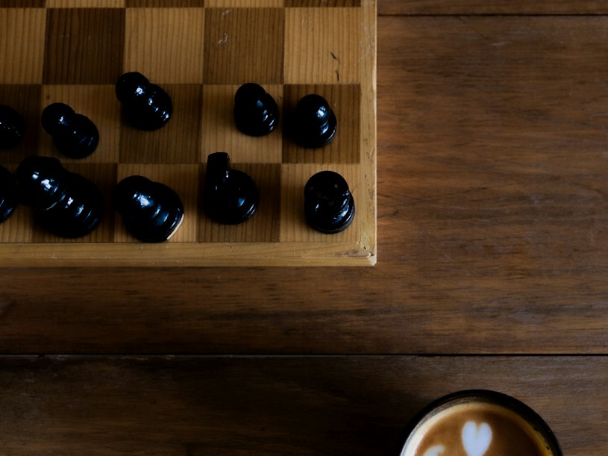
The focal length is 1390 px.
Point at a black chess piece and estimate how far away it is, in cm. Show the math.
Position in the image: (60, 196)
Edge pixels: (19, 163), (95, 226)
Span in pixels = sqrt((95 - 19)^2 + (226 - 163)^2) = 99 px
Real span: about 4.6 cm
Distance from the camera = focal length * real span / span in pixels = 1390 * 4.6 / 99 = 64.6 cm
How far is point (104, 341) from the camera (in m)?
0.71
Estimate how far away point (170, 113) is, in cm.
69.1
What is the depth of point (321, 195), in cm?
66.3
